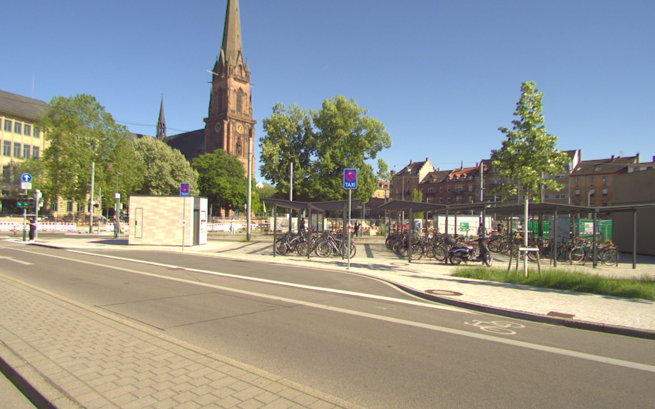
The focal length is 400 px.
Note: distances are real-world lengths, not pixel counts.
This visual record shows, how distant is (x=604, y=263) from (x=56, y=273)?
2090cm

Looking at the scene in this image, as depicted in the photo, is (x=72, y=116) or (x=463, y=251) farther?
(x=72, y=116)

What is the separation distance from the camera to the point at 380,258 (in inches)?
733

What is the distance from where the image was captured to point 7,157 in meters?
68.8

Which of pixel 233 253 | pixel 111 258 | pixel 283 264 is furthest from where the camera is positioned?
pixel 233 253

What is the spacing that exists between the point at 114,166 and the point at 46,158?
31.4ft

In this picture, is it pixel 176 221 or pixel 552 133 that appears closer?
pixel 552 133

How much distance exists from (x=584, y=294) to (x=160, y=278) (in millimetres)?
10136

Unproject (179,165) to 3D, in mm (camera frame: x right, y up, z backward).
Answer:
(-27250, 6942, -73314)

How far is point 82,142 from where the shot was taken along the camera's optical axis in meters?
59.9

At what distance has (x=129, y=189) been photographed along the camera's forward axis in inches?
2535

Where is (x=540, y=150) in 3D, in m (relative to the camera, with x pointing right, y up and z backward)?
(6.22, 1.52, -12.25)

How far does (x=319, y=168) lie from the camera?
60.2 meters

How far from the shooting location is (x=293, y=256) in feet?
59.2

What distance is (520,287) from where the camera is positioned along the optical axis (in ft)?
34.1

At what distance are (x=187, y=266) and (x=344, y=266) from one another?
5.42 metres

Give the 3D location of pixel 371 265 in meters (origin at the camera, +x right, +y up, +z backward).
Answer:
(1.65, -2.26, -15.49)

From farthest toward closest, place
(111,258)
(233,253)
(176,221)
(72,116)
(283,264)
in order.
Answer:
(72,116)
(176,221)
(233,253)
(111,258)
(283,264)

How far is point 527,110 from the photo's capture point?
12.7 m

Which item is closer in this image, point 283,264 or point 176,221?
point 283,264

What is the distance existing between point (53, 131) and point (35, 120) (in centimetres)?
344

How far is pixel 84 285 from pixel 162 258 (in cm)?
815

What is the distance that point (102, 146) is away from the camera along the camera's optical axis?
60926mm
